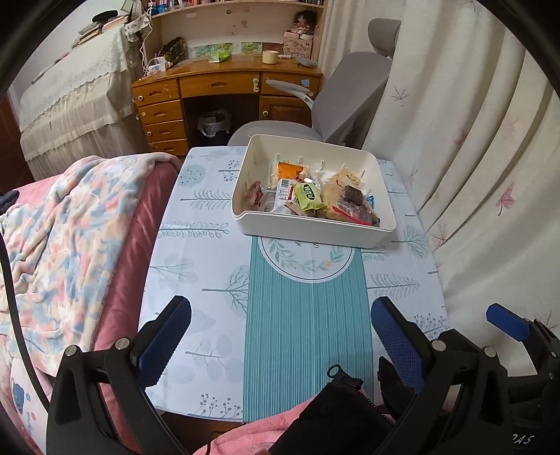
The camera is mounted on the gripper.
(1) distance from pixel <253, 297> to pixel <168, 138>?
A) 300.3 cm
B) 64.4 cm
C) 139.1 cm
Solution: C
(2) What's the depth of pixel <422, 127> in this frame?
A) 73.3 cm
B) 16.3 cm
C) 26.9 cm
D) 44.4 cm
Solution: D
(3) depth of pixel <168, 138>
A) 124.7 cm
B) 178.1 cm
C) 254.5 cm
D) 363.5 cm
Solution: A
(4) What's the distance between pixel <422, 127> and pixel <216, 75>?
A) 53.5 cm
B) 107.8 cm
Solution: B
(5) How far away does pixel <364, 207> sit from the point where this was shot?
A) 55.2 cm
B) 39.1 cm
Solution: B
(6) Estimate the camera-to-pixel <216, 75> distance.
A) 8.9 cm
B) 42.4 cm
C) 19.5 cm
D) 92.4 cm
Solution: D
